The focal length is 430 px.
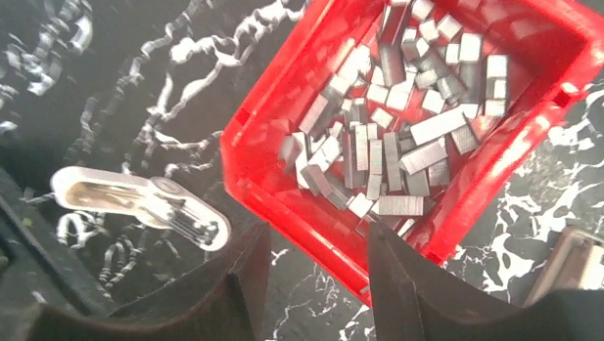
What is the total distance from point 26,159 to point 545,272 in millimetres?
390

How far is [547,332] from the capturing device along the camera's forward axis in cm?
3.8

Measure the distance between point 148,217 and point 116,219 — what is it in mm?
51

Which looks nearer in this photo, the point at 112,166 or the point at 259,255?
the point at 259,255

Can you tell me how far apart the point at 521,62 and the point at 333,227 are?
0.479ft

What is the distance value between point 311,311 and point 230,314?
0.681 feet

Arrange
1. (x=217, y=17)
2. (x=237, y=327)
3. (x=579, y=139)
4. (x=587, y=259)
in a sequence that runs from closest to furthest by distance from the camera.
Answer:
1. (x=237, y=327)
2. (x=587, y=259)
3. (x=579, y=139)
4. (x=217, y=17)

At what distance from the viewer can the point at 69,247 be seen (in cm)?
34.9

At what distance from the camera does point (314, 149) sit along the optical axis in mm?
269

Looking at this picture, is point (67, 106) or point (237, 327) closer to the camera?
point (237, 327)

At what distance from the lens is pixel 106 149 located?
331 millimetres

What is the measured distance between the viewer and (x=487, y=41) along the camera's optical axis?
9.49 inches

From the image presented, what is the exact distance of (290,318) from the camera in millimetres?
297

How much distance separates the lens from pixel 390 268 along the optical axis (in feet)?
0.340

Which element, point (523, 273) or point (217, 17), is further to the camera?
point (217, 17)

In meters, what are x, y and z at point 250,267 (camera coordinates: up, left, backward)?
(-0.025, 0.013, -0.112)

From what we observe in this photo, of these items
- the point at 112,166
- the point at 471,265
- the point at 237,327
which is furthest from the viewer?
the point at 112,166

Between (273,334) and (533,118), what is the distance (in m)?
0.222

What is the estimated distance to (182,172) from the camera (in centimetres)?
31.3

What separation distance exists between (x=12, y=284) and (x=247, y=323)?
0.353 m

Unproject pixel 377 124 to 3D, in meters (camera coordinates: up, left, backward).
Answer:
(0.029, -0.047, -0.261)

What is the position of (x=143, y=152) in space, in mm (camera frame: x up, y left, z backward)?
(13, 117, -321)

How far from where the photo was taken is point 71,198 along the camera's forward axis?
263mm
